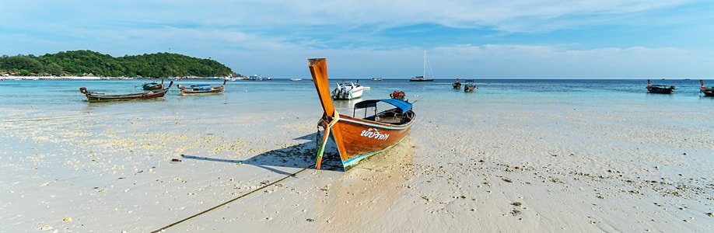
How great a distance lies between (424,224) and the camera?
5445mm

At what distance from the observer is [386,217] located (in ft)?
18.6

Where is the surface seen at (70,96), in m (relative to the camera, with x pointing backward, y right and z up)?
(-33.06, -25.78, 1.78)

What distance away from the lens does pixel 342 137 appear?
25.6 feet

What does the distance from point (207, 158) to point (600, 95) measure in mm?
45326

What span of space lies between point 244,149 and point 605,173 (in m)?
8.94

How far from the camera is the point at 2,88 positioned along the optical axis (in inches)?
1844

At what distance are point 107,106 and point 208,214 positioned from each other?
75.6 feet

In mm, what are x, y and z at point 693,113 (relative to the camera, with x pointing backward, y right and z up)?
(-21625, 19793, 206)

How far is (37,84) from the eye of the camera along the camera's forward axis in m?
63.3

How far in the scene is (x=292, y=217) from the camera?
18.5 ft

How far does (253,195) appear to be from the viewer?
6543 millimetres

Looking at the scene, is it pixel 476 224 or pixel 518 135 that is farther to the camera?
pixel 518 135

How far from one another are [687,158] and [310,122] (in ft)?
42.5

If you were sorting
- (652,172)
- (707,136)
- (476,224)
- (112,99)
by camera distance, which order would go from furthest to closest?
(112,99) → (707,136) → (652,172) → (476,224)

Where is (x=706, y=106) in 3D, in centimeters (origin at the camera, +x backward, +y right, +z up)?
(-2700, 2568, 77)

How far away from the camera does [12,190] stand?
252 inches

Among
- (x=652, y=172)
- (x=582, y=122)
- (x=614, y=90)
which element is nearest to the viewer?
(x=652, y=172)

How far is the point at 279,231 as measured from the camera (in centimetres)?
517

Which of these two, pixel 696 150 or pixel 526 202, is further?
pixel 696 150

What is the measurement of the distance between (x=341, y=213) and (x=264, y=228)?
3.98ft

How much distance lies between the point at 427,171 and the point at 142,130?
10.8m

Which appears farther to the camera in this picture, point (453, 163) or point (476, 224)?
point (453, 163)
